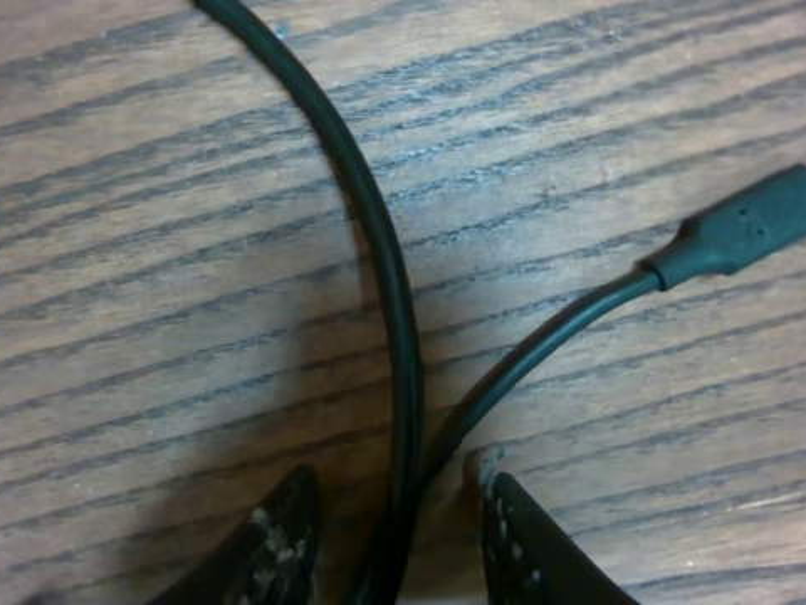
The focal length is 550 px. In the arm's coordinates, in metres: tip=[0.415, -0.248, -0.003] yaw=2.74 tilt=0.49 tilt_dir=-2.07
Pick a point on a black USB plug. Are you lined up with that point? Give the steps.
Black USB plug: pixel (790, 204)
Spot straight below the gripper: (404, 493)
Error right in the image: about 0.070 m
Error up in the image: about 0.053 m
Image right, in the arm's axes = (cos(yaw), sin(yaw)) = (cos(2.74), sin(2.74)) = (-0.920, 0.391)
Image up, in the arm's axes = (-sin(yaw), cos(yaw)) = (-0.391, -0.920)
Move = error right * image right + error up * image up = 0.070 * (-0.920, 0.391) + 0.053 * (-0.391, -0.920) = (-0.085, -0.021) m
Target = tip + move = (0.415, -0.248) + (-0.085, -0.021) = (0.330, -0.269) m
Length of the move = sqrt((-0.085)^2 + (-0.021)^2) = 0.088 m
Lined up (within 0.02 m)? 0.088 >= 0.02, so no
